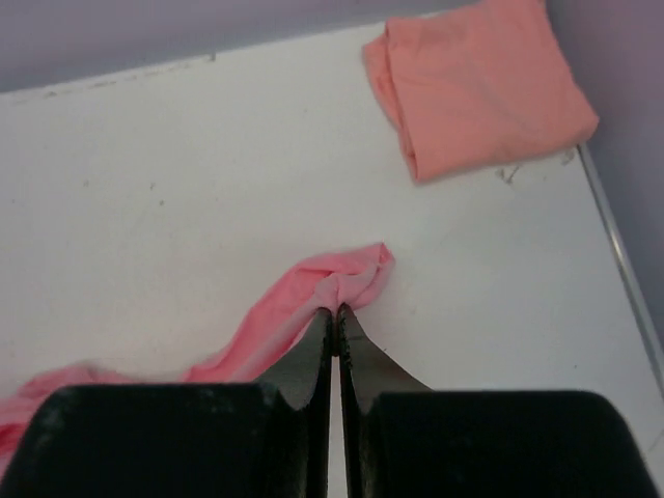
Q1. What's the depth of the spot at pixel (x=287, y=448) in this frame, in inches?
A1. 1.6 in.

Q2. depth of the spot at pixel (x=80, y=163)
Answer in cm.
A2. Its depth is about 53.6 cm.

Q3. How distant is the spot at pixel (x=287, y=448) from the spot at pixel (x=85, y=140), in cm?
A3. It's about 63.1 cm.

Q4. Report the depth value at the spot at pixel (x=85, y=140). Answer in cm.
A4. The spot at pixel (x=85, y=140) sits about 54.3 cm away.

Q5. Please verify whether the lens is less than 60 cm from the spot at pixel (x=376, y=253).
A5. Yes.

